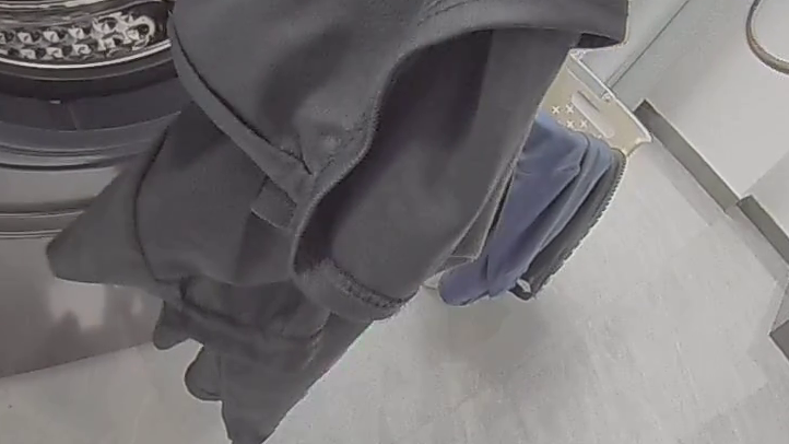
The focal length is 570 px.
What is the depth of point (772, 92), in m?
2.024
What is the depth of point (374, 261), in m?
0.157
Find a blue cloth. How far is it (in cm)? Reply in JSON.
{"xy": [561, 164], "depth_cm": 72.4}
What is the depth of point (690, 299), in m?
1.512
